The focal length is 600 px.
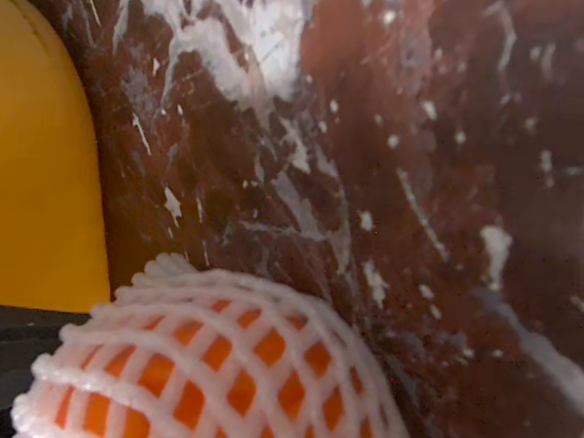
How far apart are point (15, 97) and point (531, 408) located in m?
0.165

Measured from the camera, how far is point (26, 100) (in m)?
0.187

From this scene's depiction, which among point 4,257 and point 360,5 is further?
point 4,257

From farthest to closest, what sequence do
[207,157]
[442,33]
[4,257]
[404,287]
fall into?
[4,257]
[207,157]
[404,287]
[442,33]

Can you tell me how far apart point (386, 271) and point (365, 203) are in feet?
0.043

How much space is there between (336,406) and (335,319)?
0.021 m

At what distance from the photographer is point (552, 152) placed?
89 mm

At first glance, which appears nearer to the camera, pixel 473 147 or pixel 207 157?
pixel 473 147

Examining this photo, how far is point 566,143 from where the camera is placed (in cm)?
8.7

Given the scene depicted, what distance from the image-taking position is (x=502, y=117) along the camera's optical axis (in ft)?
0.306

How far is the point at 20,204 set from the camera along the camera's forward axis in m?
0.191

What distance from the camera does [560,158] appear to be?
0.088 metres

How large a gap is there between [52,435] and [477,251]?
79 millimetres

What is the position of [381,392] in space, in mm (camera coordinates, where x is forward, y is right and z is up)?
(126, 18, -34)

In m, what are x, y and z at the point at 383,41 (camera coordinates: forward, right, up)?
(0.105, 0.014, 0.027)

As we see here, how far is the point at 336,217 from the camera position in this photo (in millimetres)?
127

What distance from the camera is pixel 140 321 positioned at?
0.118 m

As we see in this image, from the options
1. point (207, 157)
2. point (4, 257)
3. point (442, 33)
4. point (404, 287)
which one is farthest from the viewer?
point (4, 257)

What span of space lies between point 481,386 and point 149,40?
11.7 cm

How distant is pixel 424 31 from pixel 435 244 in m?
0.033

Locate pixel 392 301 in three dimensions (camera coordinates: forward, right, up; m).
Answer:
(0.122, 0.019, -0.016)

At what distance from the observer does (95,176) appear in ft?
0.705

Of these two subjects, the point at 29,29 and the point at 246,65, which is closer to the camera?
the point at 246,65
